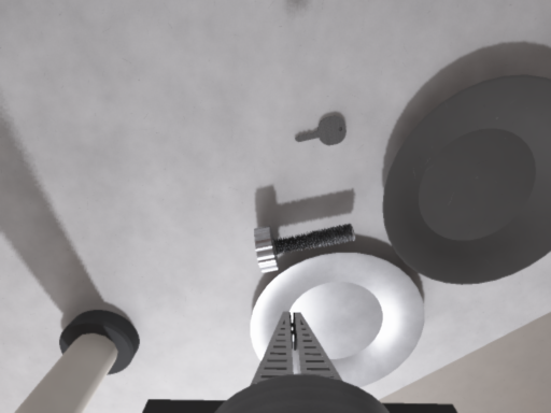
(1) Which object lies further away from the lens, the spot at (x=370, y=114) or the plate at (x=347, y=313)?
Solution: The plate at (x=347, y=313)
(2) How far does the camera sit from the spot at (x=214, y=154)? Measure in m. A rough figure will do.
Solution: Around 0.28 m
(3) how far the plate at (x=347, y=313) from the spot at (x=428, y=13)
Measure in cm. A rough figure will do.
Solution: Around 33 cm
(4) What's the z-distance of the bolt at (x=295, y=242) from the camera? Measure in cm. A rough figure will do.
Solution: Around 28 cm
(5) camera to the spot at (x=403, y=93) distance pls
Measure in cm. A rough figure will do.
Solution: Around 26 cm
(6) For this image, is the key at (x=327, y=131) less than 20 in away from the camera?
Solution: Yep
